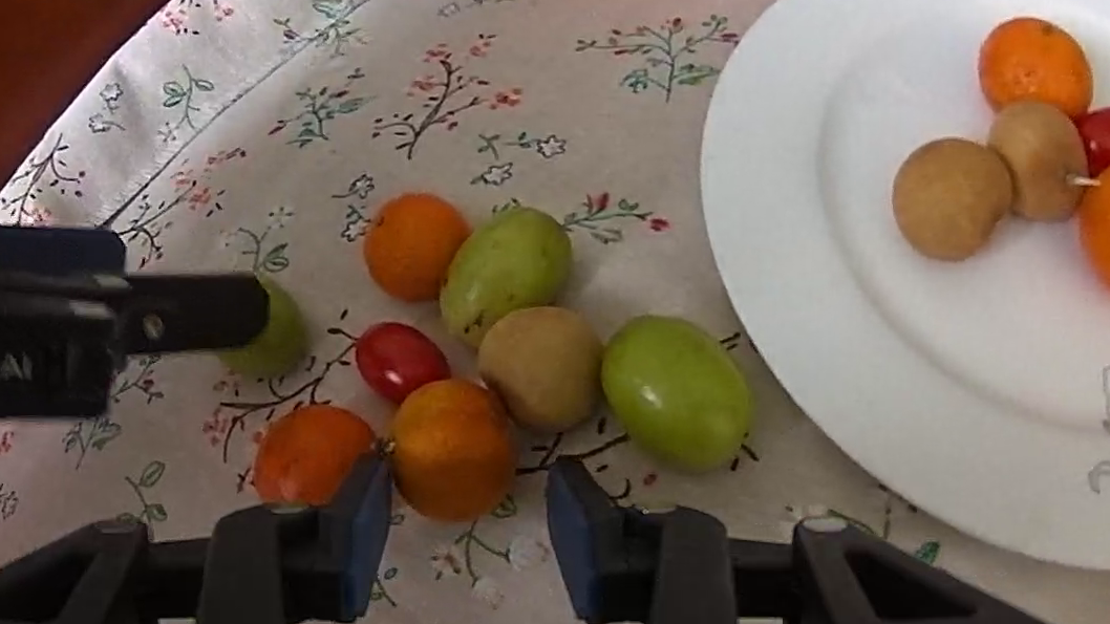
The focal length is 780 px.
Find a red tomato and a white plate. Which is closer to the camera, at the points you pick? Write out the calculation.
Red tomato: at (399, 358), depth: about 19.0 cm
White plate: at (1069, 424), depth: about 12.7 cm
Compare the depths: 12.7 < 19.0
Closer to the camera: white plate
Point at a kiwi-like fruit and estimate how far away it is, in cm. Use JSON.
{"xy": [953, 192], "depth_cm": 14.6}
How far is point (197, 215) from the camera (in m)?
0.278
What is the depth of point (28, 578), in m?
0.074
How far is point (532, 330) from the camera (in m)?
0.171
